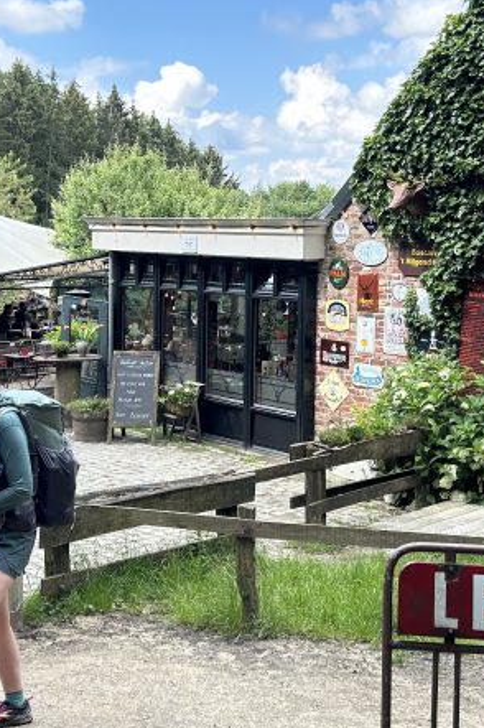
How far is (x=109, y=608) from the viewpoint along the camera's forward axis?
6.89 m

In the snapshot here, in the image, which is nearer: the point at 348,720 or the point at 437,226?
the point at 348,720

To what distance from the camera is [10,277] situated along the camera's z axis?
74.3ft

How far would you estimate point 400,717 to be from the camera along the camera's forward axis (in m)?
5.13

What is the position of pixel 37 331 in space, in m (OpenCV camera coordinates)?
(-5.29, -0.83, 27.12)

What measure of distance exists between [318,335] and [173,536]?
538 cm

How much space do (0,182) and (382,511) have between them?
131 feet

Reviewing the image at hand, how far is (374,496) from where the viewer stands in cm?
989

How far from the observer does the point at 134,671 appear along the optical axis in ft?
18.9

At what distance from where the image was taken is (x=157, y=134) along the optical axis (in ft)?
254

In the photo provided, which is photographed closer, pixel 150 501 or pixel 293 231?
pixel 150 501

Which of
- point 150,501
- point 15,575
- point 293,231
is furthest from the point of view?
point 293,231

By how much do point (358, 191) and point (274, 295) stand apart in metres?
2.06

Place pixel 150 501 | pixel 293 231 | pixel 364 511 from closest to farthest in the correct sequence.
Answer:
1. pixel 150 501
2. pixel 364 511
3. pixel 293 231

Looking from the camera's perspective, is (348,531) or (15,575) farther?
(348,531)

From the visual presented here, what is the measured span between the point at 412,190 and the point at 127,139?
64.5 meters

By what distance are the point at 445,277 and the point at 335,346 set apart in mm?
2103

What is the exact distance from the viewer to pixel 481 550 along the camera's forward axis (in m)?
3.20

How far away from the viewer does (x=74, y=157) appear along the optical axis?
6637 cm

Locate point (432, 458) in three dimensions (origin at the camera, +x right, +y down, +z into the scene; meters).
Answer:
(1.90, 0.94, 10.59)

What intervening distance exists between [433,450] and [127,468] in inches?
173

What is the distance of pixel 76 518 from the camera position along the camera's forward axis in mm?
6573

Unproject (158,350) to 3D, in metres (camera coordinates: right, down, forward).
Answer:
(-1.31, -0.22, 16.55)
